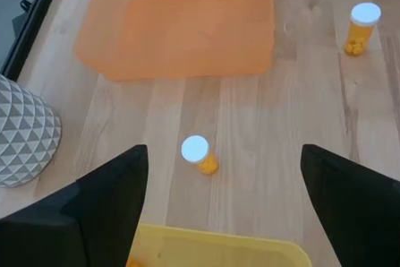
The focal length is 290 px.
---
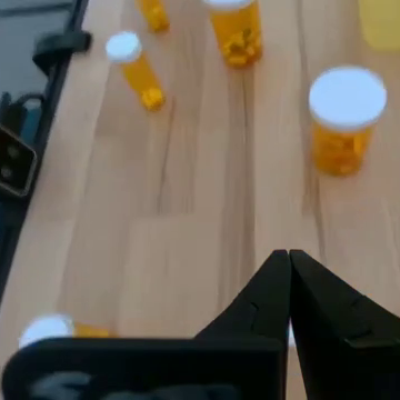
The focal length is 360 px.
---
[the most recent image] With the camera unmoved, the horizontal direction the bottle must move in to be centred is left.
